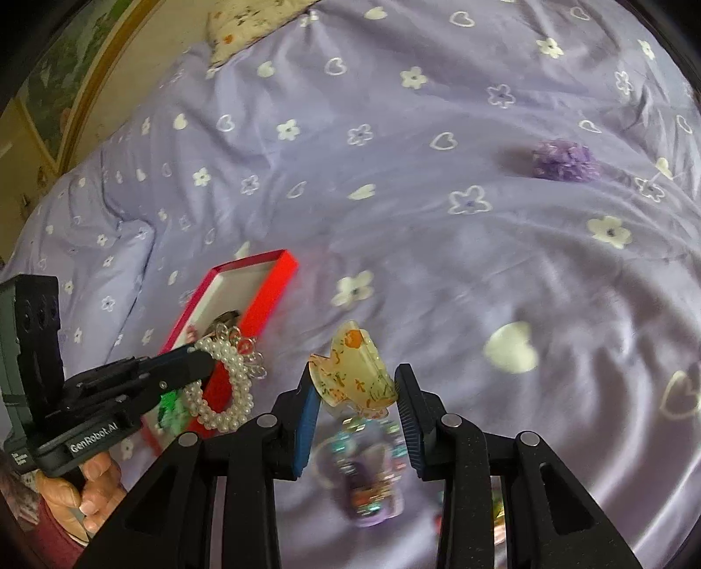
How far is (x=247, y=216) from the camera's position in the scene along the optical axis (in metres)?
0.471

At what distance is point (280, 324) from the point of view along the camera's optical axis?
272 mm

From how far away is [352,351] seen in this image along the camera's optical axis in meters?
0.113

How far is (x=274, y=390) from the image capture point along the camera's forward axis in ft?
0.719

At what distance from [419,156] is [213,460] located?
0.382 metres

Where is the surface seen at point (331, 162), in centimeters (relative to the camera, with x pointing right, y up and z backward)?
(-4.2, 23.0, -40.8)

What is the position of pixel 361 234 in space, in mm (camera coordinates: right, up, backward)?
(6, 71, -286)

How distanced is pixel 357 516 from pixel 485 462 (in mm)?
104

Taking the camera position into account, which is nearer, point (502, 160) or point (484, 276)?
point (484, 276)

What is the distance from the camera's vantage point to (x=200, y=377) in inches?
5.80

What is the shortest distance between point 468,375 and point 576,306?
9.2 cm

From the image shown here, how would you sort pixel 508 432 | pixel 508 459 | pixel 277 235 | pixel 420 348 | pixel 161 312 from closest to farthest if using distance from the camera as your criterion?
pixel 508 459
pixel 508 432
pixel 420 348
pixel 277 235
pixel 161 312

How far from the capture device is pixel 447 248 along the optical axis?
21.9 centimetres

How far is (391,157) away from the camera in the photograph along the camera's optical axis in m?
0.350

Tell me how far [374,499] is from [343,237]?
0.839 ft

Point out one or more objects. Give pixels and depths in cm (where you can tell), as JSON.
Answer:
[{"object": "purple scrunchie", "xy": [565, 164], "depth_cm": 18.5}, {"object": "pearl bracelet", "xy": [228, 385]}, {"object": "red box", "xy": [267, 302], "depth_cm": 28.4}]

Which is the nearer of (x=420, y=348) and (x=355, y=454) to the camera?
(x=355, y=454)

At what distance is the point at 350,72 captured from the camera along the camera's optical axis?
0.345 meters
